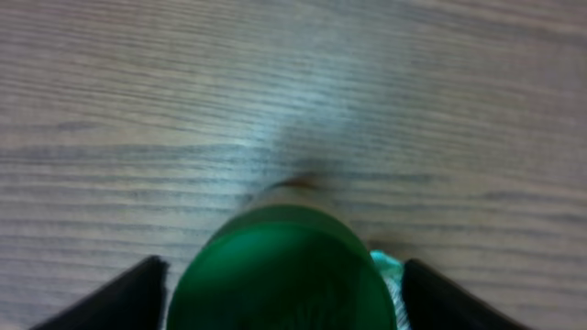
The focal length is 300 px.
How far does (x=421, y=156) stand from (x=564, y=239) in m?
0.092

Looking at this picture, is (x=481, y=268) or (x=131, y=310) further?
(x=481, y=268)

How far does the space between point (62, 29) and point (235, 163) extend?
0.402ft

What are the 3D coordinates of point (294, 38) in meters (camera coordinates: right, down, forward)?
(0.002, -0.068, 0.162)

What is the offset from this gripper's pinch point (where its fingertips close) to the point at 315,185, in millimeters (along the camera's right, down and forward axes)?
(14, -23, 70)

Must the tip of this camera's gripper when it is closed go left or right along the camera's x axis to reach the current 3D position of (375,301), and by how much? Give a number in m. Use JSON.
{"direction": "right", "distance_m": 0.023}

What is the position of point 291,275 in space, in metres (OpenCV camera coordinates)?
(0.000, 0.030, 0.080)

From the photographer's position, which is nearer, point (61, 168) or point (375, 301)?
point (375, 301)

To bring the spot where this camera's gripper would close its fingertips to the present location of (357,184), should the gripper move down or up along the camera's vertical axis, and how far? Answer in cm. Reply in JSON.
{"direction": "up", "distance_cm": 2.3}

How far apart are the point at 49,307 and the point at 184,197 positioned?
104 mm

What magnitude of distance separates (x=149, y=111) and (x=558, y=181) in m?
0.229

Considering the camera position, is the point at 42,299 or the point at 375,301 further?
the point at 42,299

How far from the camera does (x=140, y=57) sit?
16.4cm

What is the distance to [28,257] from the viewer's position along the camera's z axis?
0.560ft

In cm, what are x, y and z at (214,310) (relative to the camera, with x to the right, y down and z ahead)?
(-2.1, 4.0, 8.0)

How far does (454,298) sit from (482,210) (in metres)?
0.118

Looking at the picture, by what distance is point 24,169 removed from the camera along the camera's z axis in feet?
0.553

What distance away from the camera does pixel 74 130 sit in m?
0.167

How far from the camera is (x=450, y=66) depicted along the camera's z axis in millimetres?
161

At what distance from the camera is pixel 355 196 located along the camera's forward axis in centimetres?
16.5

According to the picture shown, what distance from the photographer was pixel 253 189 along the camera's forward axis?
0.544 ft

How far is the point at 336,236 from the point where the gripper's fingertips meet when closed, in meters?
0.024

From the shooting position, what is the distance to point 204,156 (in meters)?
0.166

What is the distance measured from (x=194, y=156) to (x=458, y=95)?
148 millimetres

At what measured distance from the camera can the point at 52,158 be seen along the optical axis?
16.8 cm
